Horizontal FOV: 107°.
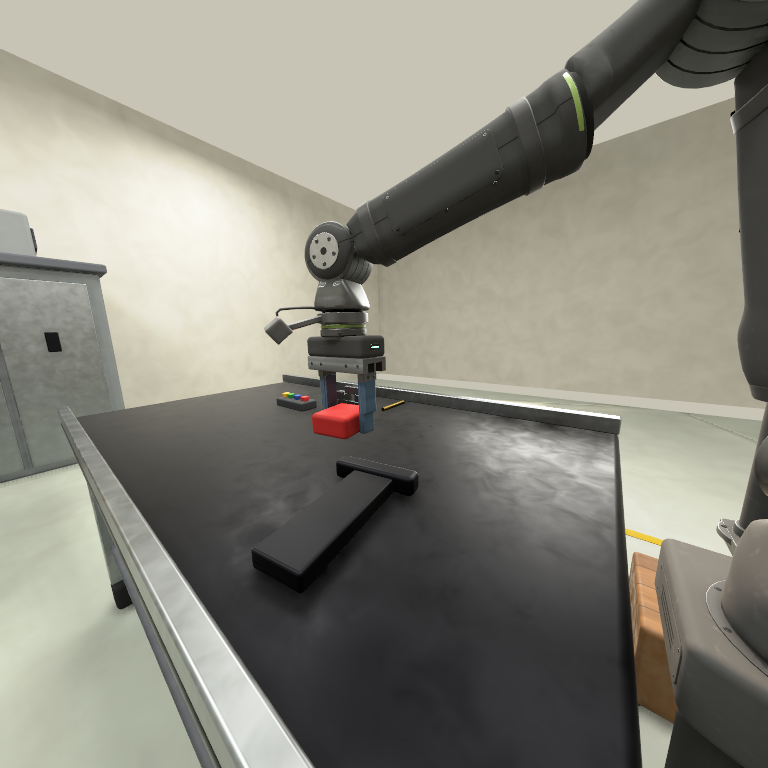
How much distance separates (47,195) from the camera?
309.9cm

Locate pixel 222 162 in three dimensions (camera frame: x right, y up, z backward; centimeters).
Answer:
(-252.2, 345.9, -439.8)

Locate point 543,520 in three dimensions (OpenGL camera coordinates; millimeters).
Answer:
(258, -221, -456)

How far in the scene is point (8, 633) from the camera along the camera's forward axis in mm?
1132

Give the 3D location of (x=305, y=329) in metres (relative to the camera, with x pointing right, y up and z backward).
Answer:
(-1.641, 1.139, -5.887)

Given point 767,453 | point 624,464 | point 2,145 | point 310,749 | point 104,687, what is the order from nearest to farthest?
point 310,749 < point 767,453 < point 104,687 < point 624,464 < point 2,145

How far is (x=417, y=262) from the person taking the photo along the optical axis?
6718 mm

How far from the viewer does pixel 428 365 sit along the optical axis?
22.880ft

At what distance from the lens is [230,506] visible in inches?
20.20

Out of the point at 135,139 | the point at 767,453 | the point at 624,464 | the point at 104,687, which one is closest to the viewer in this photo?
the point at 767,453

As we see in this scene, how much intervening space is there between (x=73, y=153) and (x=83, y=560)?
4415 millimetres

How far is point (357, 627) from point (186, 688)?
15.2cm

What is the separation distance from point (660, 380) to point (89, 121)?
8.432 m

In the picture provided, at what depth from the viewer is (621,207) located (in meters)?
4.402

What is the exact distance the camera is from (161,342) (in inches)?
157.96

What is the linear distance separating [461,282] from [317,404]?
5.772m

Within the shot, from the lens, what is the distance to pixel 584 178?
15.154 feet

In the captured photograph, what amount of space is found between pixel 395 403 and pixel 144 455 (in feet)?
2.639

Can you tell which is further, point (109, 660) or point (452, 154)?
point (109, 660)

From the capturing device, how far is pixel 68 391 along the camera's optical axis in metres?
2.539

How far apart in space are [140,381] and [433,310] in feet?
18.286

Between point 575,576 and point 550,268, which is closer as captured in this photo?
point 575,576

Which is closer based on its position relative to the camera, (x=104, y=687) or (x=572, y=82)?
(x=572, y=82)
